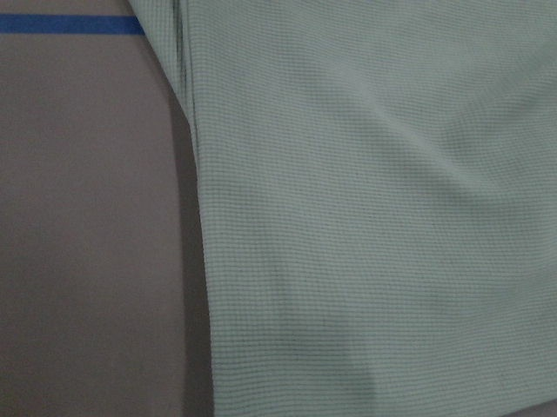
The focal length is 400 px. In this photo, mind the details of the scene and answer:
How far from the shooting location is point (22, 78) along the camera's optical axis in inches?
7.13

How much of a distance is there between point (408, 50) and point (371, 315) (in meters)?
0.14

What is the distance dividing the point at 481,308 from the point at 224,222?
129mm

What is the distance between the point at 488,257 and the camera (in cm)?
19.7

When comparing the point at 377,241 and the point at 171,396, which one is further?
the point at 377,241

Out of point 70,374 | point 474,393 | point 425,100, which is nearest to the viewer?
point 70,374

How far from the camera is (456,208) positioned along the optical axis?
200mm

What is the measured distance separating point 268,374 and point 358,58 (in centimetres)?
16.0

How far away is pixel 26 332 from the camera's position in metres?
0.16

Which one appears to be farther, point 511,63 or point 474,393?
point 511,63

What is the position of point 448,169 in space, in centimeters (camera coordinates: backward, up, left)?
(-20.4, 2.1, -8.6)

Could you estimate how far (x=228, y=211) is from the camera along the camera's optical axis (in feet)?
0.58

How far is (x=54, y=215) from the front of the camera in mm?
173

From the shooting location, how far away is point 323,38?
0.683 feet

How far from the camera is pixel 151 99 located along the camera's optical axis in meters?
0.19

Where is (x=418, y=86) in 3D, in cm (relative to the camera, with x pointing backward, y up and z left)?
(-21.1, 6.5, -7.3)

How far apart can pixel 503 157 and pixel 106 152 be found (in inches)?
7.75

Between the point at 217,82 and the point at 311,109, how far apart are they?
47 mm

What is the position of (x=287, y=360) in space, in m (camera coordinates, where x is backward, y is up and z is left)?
(-0.169, -0.063, -0.004)

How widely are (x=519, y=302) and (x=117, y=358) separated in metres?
0.19

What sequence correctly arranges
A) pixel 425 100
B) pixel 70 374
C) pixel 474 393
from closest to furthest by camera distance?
pixel 70 374 < pixel 474 393 < pixel 425 100

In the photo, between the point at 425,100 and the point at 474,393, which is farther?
the point at 425,100

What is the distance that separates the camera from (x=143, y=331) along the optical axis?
0.17 metres
